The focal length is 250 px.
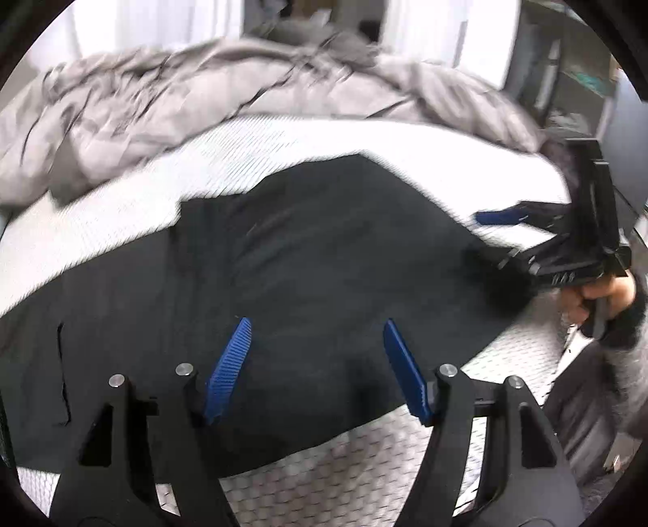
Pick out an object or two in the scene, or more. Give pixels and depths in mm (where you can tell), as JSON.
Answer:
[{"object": "white patterned mattress", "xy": [308, 134]}, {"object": "crumpled grey duvet", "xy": [195, 101], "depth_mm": 445}]

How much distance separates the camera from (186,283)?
195 millimetres

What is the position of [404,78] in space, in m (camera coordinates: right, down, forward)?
(0.258, -0.542, 0.586)

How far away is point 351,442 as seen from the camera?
0.121 m

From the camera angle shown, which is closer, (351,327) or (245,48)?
(351,327)

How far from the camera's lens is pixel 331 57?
23.78 inches

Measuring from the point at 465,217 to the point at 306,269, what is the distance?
0.805 feet

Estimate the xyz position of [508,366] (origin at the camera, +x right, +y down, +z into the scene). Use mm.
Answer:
(159, 90, 152)

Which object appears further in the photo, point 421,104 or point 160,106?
point 421,104

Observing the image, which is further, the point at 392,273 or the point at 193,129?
the point at 193,129

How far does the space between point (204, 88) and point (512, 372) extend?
732 millimetres

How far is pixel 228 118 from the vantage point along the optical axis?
0.516 meters

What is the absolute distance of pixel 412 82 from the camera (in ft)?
1.912

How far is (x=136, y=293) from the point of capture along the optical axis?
0.605 feet

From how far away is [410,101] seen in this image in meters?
0.609

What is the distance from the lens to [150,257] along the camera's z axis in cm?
21.5

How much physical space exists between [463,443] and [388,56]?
0.919 metres

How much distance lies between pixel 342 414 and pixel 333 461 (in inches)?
1.25
